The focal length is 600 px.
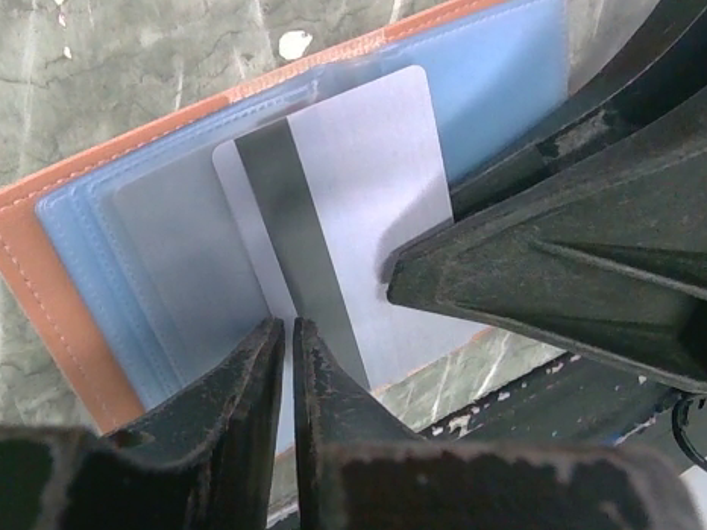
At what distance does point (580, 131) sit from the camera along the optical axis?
0.15 metres

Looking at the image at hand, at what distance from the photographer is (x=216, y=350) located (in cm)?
14.2

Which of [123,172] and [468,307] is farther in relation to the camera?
[468,307]

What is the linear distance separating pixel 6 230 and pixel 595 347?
0.446 ft

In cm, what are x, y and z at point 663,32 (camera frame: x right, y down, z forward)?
(7.6, -5.7, 15.1)

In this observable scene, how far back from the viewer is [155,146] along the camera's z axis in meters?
0.12

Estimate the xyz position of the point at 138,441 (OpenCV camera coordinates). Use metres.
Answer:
(-0.026, 0.021, 0.070)

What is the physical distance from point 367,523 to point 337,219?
0.381 feet

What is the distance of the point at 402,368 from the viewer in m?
0.18

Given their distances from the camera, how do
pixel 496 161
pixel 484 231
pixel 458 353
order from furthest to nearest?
pixel 458 353
pixel 496 161
pixel 484 231

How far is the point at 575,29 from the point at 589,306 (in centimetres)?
9.1

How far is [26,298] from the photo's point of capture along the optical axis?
12.2 centimetres

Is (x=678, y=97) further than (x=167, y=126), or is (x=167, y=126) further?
(x=678, y=97)

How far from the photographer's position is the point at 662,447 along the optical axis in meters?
0.31

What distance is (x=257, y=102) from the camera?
13.4cm

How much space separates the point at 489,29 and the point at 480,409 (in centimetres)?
13.5

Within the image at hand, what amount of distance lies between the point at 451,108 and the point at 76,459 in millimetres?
141

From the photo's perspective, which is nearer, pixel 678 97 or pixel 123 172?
pixel 123 172

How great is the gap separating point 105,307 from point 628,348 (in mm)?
124

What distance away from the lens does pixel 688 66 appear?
0.15 meters

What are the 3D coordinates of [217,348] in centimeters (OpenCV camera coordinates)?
(-3.3, 2.0, 14.2)

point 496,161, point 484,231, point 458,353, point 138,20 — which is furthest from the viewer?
point 458,353

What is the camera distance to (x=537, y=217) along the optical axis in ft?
0.45
